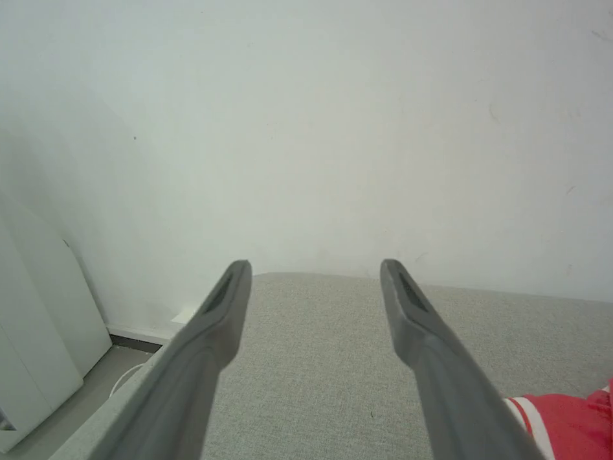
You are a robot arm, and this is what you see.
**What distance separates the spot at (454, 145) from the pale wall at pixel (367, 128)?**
around 0.132 metres

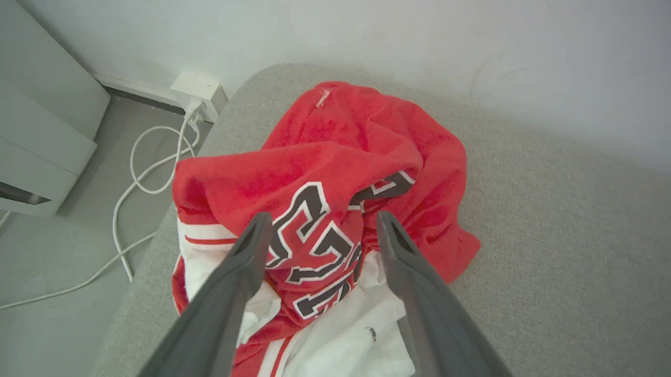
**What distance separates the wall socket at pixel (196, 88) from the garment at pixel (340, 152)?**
around 0.540 metres

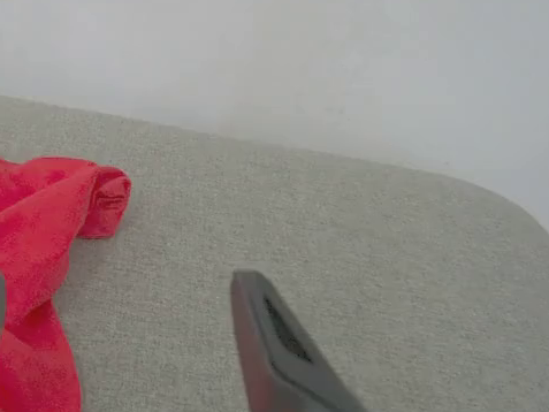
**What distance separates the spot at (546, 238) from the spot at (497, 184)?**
around 0.156 metres

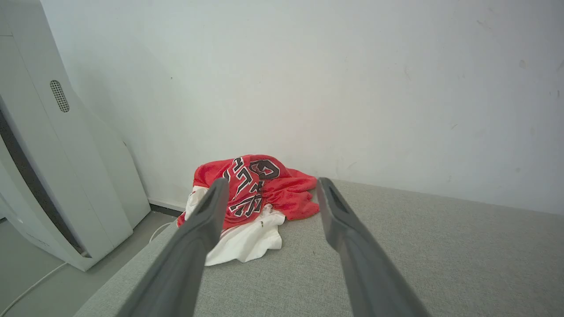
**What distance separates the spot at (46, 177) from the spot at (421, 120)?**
around 0.938 metres

